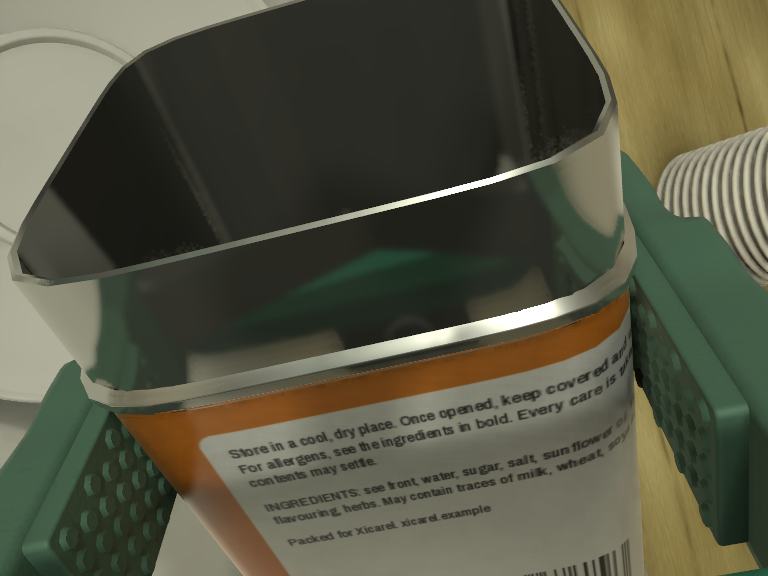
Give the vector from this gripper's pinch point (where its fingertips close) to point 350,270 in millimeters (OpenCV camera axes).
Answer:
(-3, 8, -71)

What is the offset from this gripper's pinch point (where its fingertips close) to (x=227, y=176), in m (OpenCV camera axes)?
(-0.032, -0.013, 0.002)

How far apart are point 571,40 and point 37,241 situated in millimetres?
73

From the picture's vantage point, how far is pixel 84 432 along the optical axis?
0.098 meters

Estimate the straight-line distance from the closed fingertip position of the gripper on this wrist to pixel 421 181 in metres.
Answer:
0.017

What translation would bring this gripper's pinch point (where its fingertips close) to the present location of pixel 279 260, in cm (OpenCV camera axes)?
(-1.0, 0.7, -7.2)

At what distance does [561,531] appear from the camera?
11.0 cm

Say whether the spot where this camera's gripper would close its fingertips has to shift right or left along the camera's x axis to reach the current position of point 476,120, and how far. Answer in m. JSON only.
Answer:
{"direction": "right", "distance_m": 0.019}

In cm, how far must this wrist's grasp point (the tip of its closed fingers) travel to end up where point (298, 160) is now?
2.4

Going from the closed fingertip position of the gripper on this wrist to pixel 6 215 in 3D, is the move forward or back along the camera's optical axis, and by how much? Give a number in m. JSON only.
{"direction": "forward", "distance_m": 0.050}

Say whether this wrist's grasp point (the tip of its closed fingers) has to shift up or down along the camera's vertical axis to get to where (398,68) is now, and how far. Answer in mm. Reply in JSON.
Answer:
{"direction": "up", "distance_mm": 32}

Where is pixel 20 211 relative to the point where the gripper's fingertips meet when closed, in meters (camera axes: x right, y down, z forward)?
(-0.101, -0.011, 0.052)

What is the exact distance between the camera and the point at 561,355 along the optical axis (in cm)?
8.5

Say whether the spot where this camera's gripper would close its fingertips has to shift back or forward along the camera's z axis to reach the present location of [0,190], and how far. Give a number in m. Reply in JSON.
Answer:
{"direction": "forward", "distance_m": 0.050}

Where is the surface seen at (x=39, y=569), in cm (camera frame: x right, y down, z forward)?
(-4.1, 3.3, 8.4)

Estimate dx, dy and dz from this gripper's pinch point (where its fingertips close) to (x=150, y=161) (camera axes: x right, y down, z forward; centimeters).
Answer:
(-4.2, -1.3, -1.7)

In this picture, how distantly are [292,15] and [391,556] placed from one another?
95 millimetres

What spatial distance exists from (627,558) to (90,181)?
107 mm

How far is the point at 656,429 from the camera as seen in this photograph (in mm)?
322

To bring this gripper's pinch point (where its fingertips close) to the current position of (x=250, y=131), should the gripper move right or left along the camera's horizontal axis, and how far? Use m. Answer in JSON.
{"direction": "left", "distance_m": 0.027}
